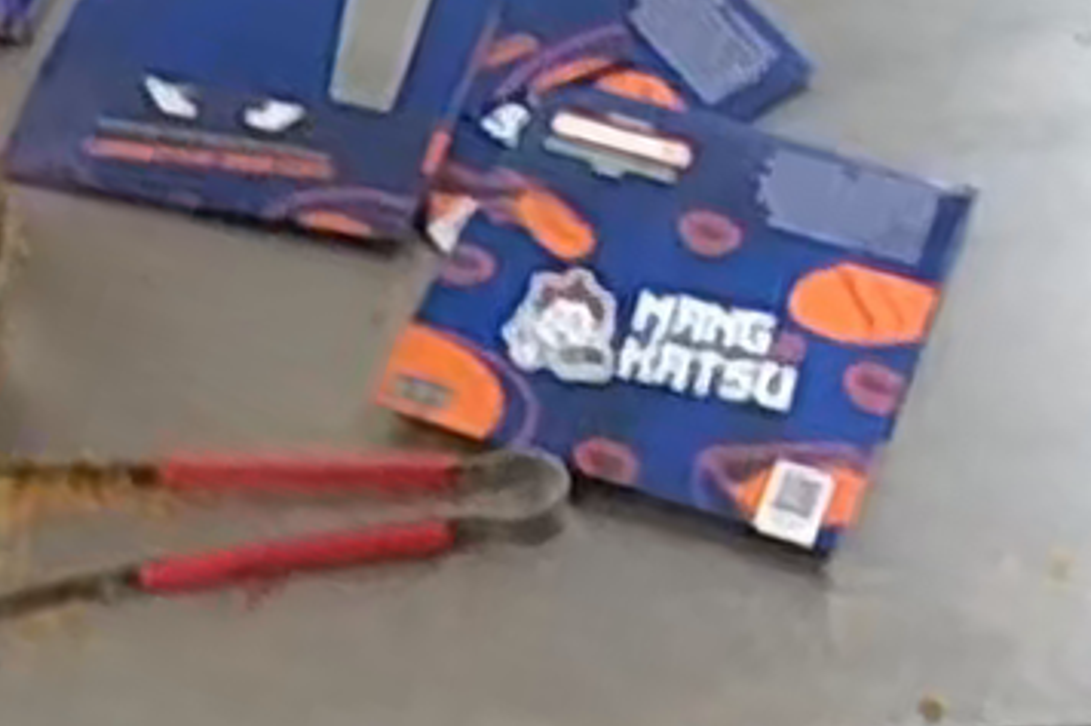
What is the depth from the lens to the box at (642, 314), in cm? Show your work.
Opposite edges: (429, 195), (919, 368)
True size parallel to the image plane ≈ 18.6 cm
Apparent size = √((919 − 429)² + (368 − 195)²) = 520 px
Focal length ≈ 2200 px
Depth = focal length × true size ÷ apparent size = 2200 × 18.6 ÷ 520 = 78.7 cm
